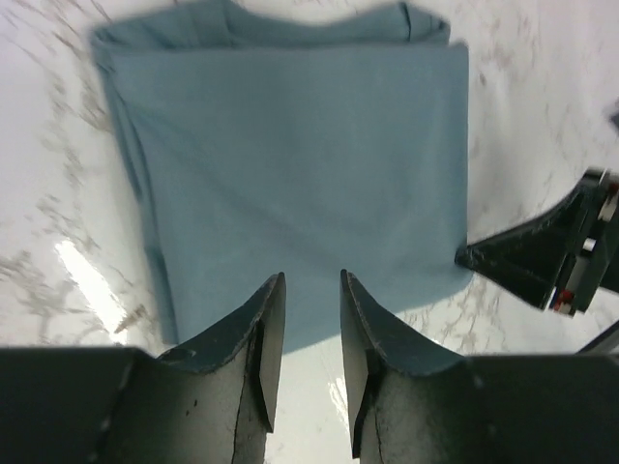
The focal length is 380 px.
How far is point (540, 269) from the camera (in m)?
0.28
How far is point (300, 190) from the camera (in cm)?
27.0
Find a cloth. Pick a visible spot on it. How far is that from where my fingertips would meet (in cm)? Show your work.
Where the fingertips would meet: at (310, 281), depth ≈ 14.9 cm
Cloth: at (293, 149), depth ≈ 26.2 cm
Forward = object depth − fingertip depth = 26.2 − 14.9 = 11.3 cm
Right of the fingertips ≈ -1.3 cm
Down from the fingertips ≈ -7.7 cm
Total distance = √(forward² + right² + down²) = √(11.3² + (-1.3)² + (-7.7)²) = 13.7 cm
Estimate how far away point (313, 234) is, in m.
0.28
